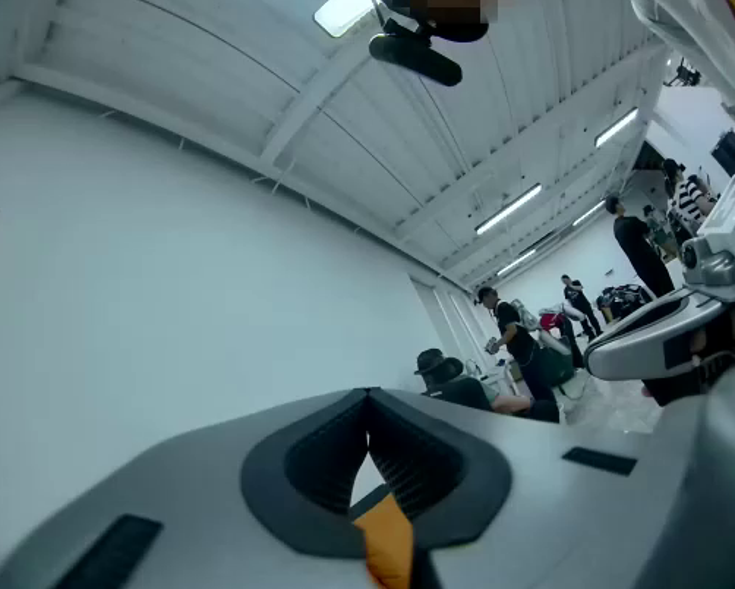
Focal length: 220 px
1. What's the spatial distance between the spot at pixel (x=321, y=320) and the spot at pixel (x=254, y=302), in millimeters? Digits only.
427
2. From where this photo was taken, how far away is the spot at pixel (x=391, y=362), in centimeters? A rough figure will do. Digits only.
164
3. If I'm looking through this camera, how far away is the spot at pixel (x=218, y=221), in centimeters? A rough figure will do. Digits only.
104
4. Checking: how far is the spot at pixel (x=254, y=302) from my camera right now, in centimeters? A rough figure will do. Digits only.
100
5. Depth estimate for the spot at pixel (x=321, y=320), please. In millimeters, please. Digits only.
1309
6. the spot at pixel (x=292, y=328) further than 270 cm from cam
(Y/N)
N
